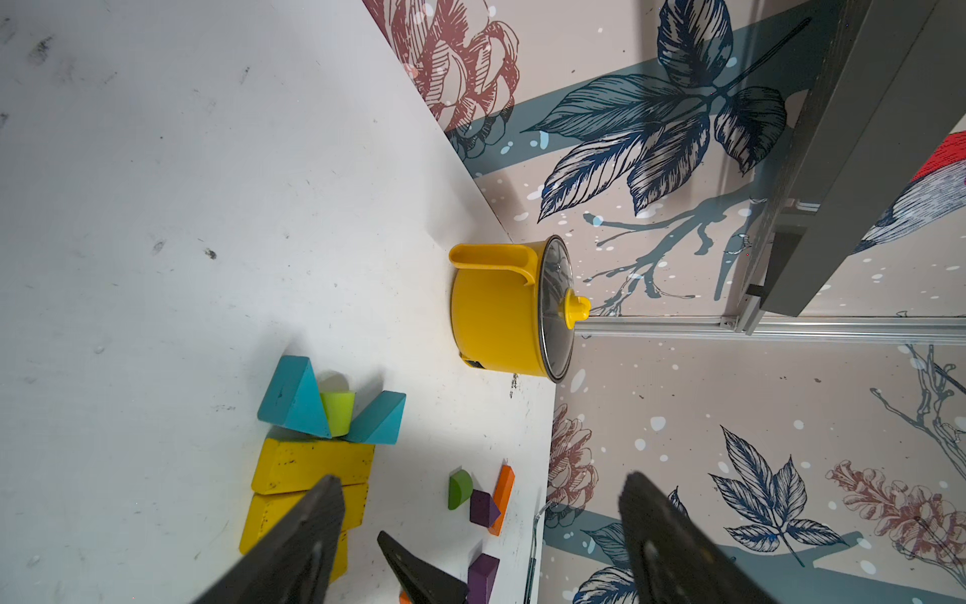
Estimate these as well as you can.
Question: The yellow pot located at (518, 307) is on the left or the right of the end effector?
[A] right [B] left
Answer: [A]

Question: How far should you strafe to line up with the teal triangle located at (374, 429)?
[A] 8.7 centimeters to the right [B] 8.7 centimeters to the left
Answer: [B]

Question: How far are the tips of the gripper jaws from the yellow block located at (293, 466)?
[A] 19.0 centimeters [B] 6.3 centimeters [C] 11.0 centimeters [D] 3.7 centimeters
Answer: [A]

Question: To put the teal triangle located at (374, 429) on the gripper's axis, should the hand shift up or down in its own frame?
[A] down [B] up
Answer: [A]

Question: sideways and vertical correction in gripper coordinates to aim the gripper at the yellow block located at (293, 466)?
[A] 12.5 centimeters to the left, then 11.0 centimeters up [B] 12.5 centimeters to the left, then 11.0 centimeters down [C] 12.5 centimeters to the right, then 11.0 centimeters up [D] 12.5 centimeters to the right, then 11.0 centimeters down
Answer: [B]

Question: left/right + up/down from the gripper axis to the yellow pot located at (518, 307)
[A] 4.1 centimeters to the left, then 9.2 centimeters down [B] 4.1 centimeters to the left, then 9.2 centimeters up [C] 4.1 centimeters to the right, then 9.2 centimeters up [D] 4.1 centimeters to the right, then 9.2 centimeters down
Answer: [D]

